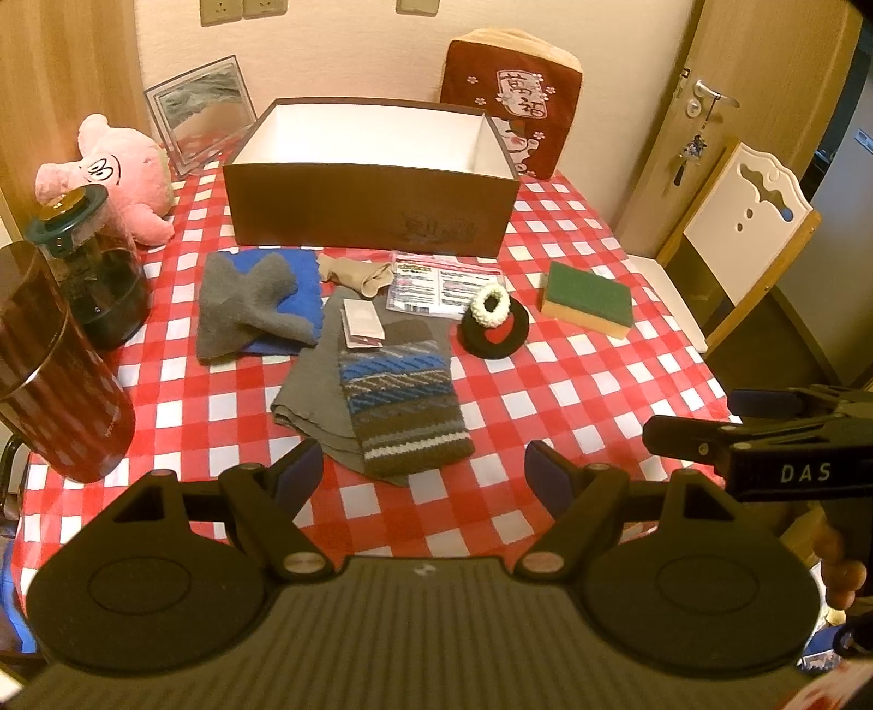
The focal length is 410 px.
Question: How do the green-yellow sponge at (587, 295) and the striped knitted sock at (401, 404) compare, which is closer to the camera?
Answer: Closer: the striped knitted sock

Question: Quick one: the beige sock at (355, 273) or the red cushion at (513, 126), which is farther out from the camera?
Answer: I'd go with the red cushion.

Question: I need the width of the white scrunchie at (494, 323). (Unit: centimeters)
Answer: I'd say 4.1 centimeters.

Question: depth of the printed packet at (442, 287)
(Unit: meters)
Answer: Roughly 0.464 meters from the viewpoint.

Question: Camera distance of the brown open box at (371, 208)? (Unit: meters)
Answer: 0.449 meters.

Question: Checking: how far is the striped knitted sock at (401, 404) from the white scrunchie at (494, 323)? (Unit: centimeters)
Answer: I get 13.9 centimeters.

